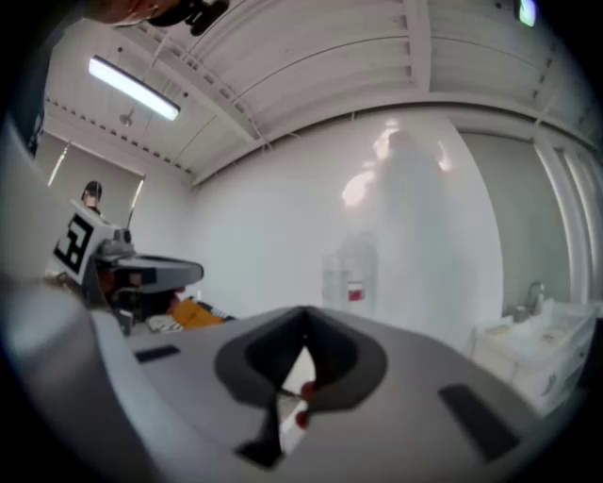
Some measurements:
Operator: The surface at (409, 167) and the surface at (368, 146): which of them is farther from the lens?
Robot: The surface at (368, 146)
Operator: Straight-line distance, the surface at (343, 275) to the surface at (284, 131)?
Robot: 167.9 cm
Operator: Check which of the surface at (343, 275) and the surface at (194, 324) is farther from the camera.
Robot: The surface at (194, 324)
